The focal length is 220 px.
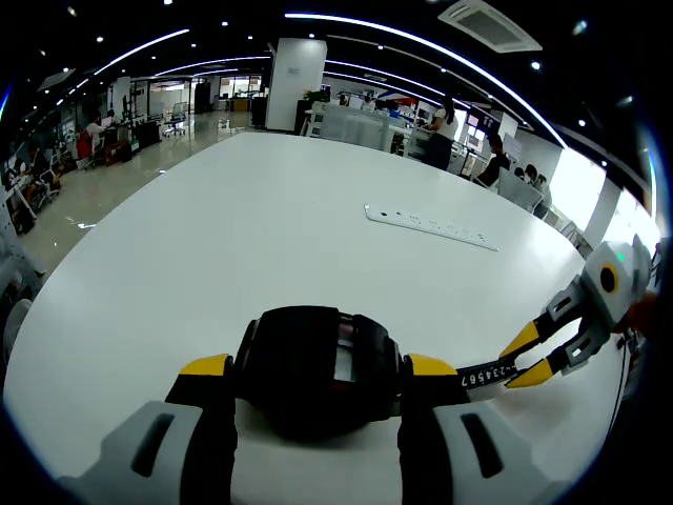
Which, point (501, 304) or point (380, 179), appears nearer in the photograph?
point (501, 304)

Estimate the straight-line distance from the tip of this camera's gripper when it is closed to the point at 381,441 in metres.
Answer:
0.078

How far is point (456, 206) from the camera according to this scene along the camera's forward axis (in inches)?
19.64

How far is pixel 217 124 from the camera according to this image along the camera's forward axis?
4175mm

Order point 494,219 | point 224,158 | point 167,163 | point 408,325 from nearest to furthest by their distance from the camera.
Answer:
point 408,325 < point 224,158 < point 494,219 < point 167,163

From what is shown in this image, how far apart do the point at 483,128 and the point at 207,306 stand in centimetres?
399.8

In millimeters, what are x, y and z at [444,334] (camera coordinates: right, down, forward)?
(120, 77, 194)

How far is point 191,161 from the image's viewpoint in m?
0.445

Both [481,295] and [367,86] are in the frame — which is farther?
[367,86]

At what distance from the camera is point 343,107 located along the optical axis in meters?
1.254

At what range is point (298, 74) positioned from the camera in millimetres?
3776

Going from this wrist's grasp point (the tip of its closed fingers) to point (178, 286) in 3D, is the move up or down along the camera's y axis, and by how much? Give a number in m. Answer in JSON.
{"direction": "up", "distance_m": 0.031}

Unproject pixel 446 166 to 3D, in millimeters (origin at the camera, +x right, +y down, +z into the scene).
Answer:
(1612, -1233, 2490)

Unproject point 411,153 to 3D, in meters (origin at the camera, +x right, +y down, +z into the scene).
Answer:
(1.221, -1.510, 2.763)

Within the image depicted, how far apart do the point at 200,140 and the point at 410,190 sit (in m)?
4.396

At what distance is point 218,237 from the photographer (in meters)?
0.247

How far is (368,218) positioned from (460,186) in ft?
2.004

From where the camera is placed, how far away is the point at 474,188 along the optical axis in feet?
2.517

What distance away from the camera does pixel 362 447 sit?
108mm

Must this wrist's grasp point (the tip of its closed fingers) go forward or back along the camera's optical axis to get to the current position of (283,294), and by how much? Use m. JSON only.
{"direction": "forward", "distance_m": 0.087}

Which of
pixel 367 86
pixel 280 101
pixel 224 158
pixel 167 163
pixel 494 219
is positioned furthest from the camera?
pixel 367 86

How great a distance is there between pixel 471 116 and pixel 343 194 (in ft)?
11.887

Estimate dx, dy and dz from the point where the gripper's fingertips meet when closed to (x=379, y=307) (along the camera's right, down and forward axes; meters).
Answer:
(0.048, -0.010, 0.093)

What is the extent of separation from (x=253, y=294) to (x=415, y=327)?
0.518 ft

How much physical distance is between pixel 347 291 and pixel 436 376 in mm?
142

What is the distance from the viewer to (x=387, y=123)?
1.266 m

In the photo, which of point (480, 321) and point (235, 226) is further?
point (235, 226)
